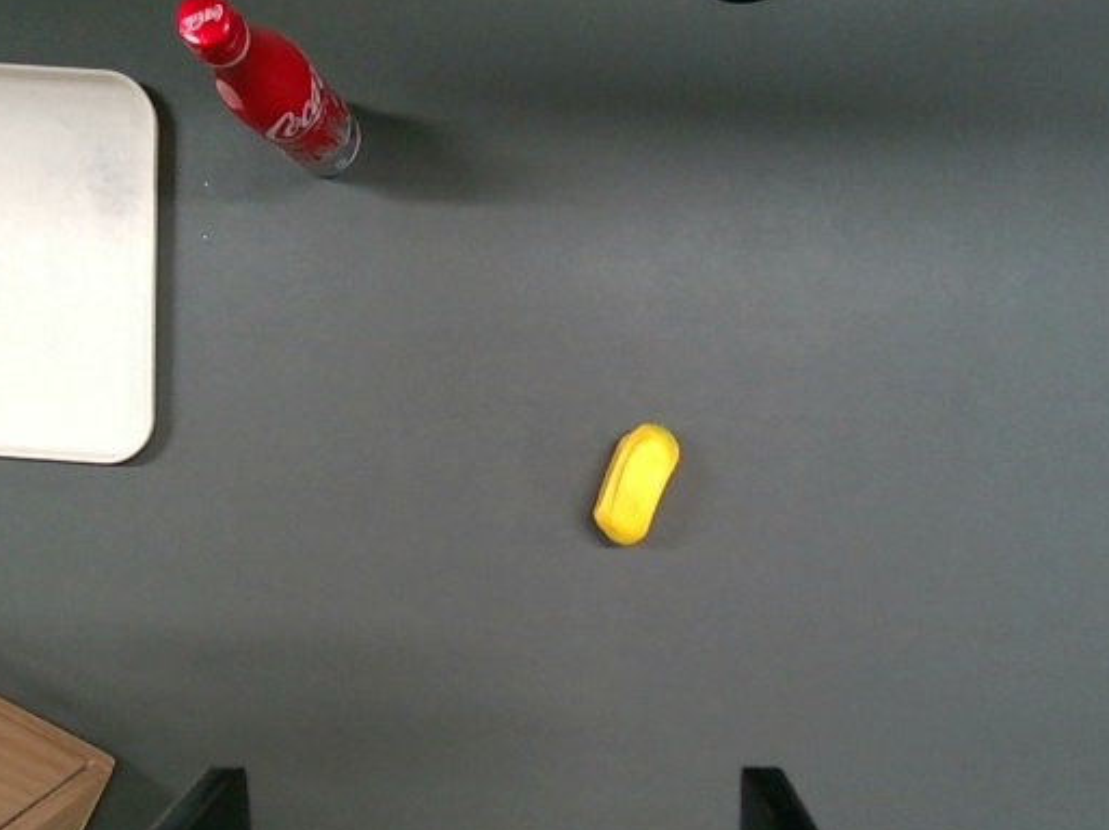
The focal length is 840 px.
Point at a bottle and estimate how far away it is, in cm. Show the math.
Pixel: (271, 85)
Opposite edges: (235, 114), (299, 49)
Size in the image = √((299 - 235)² + (114 - 49)²) = 91 px
True size ≈ 4.9 cm
Depth = focal length × true size / size in the image = 840 × 4.9 / 91 = 45.2 cm
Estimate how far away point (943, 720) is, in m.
0.606
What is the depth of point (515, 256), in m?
0.572
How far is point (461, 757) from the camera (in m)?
0.613
